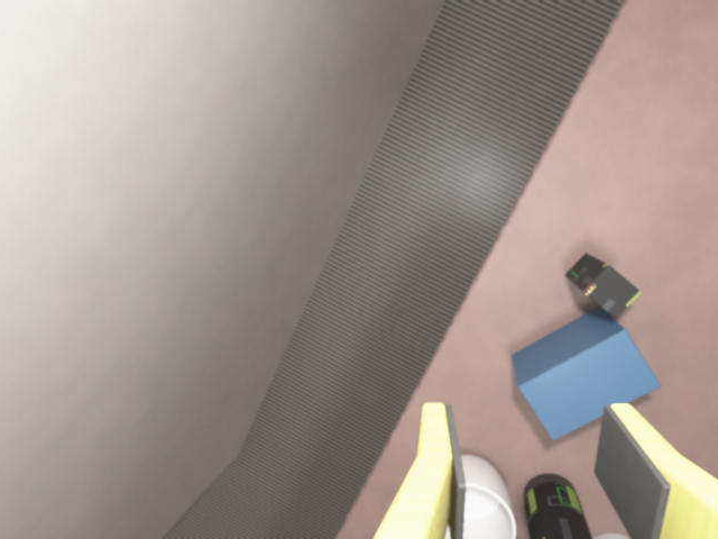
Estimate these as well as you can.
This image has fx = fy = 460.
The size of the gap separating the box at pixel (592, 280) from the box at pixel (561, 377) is 11 millimeters.
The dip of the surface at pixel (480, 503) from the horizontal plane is 0 degrees.
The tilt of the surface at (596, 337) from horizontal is 89 degrees.
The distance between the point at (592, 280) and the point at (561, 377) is 84 millimeters.
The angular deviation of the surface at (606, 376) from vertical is 90 degrees.
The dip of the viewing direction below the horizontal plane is 73 degrees.
